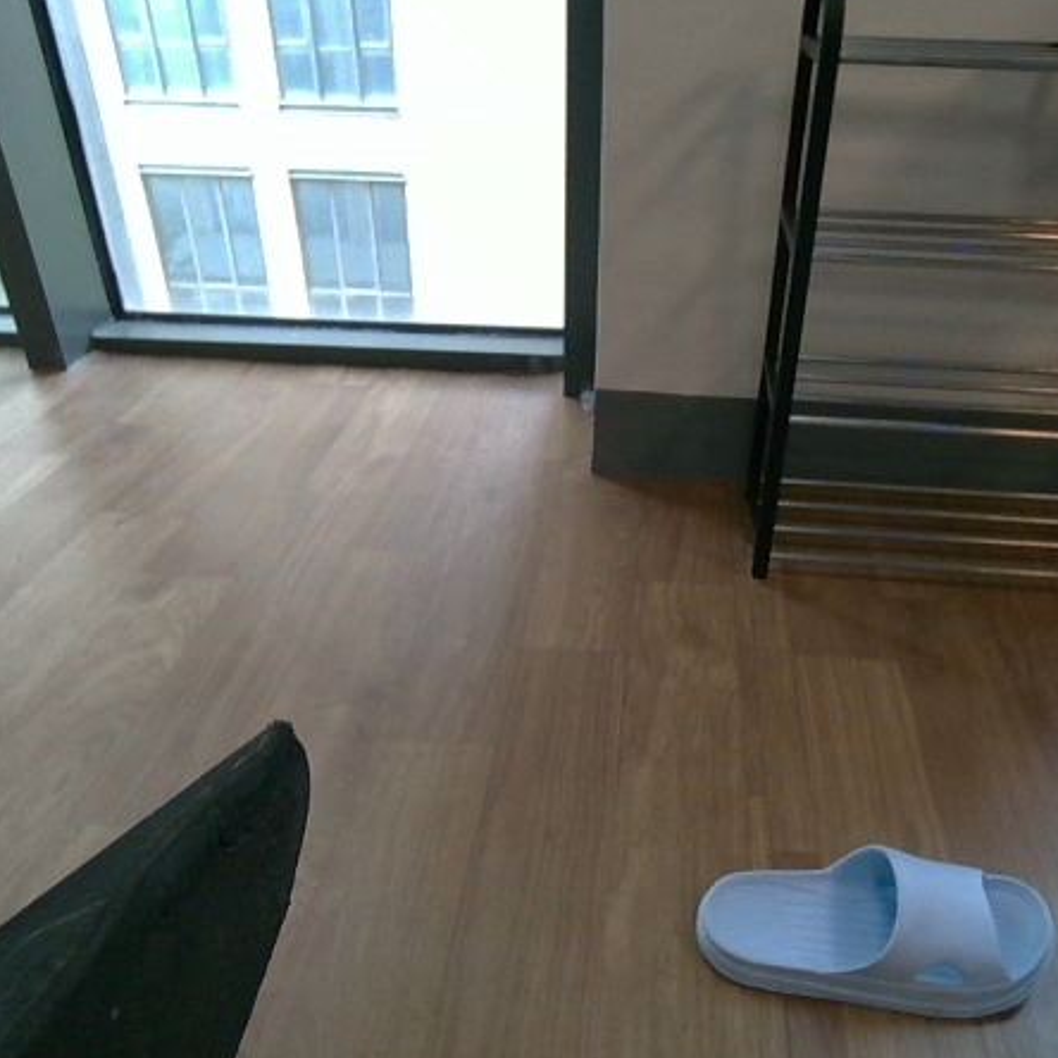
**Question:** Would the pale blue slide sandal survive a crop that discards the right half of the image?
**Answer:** no

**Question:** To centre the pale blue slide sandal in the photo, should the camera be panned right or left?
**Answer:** right

